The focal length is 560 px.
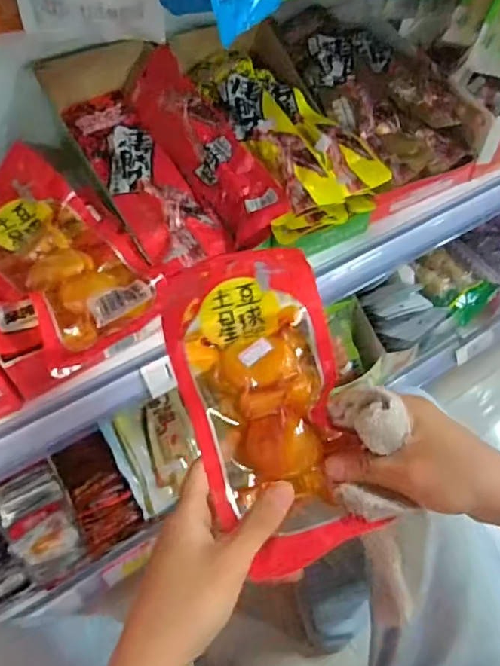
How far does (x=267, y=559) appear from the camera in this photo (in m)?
0.316

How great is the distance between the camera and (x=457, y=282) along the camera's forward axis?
34.27 inches

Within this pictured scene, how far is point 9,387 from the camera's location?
493mm

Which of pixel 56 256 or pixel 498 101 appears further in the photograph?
pixel 498 101

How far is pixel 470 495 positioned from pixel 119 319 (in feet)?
1.018

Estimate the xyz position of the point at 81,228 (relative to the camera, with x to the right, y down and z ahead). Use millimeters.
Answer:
(-152, -98, 534)

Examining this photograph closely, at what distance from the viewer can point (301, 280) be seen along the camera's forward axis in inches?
15.93

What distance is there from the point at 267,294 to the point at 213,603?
0.647ft

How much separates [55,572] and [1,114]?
1.780 feet

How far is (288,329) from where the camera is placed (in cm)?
39.2

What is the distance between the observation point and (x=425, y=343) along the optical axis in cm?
90.5

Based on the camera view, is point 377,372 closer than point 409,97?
No

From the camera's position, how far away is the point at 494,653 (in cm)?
48.1

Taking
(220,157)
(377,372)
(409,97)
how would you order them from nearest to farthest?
(220,157) < (409,97) < (377,372)

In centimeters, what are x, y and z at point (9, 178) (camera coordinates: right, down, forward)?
(-22.2, -14.6, 54.5)

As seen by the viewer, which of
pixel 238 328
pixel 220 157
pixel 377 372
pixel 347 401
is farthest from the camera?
pixel 377 372

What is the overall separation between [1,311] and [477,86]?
58.9 cm

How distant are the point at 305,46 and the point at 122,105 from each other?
0.223m

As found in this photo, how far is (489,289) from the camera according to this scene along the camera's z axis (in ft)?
2.875

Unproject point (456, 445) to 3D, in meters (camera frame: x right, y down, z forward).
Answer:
(0.125, 0.067, 0.332)

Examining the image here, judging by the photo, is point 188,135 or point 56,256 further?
point 188,135

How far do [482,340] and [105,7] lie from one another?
77.8 cm

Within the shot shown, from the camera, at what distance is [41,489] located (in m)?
0.731
